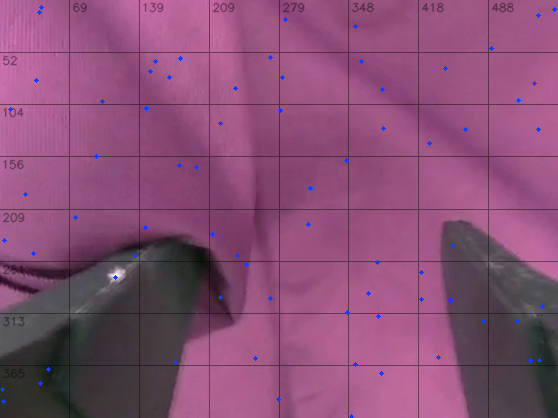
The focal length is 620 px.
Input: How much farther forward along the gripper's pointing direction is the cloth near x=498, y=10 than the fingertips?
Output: 4.6in
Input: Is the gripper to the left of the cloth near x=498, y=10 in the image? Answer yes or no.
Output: Yes
